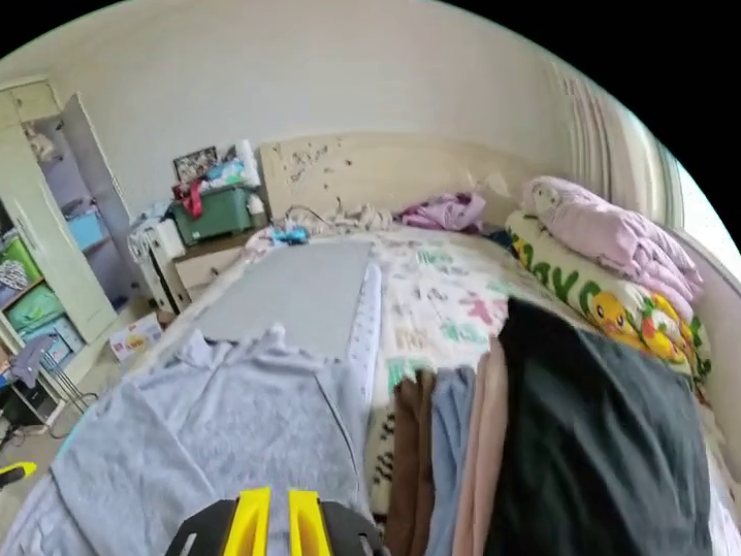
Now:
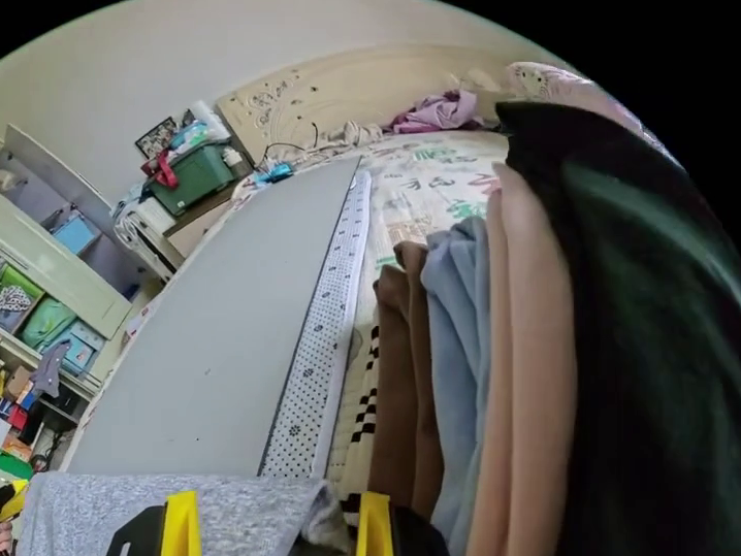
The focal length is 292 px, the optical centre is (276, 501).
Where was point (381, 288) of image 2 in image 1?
[402, 392]
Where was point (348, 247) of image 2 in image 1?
[365, 340]
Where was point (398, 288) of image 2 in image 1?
[414, 396]
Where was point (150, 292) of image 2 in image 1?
[137, 309]
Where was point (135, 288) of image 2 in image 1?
[123, 301]
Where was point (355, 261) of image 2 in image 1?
[370, 356]
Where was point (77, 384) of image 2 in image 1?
[48, 380]
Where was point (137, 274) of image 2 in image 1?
[129, 289]
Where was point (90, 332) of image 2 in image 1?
[72, 332]
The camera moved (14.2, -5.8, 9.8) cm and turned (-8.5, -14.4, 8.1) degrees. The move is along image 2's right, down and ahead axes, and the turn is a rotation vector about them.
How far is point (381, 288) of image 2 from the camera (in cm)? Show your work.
Match in image 1: (402, 392)
Lens distortion: too large to triangulate
Estimated depth ≈ 18.4 cm
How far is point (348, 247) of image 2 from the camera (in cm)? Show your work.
Match in image 1: (365, 340)
Lens distortion: too large to triangulate
Estimated depth ≈ 31.6 cm
